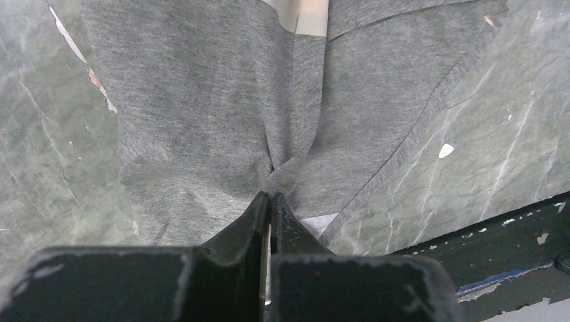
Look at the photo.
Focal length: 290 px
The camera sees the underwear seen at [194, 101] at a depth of 14.5 centimeters.
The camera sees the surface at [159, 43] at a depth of 12.7 centimeters.
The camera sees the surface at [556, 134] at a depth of 19.0 centimeters.
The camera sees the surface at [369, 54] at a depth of 15.0 centimeters.
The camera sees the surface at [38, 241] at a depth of 18.1 centimeters.
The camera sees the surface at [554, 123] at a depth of 18.6 centimeters.
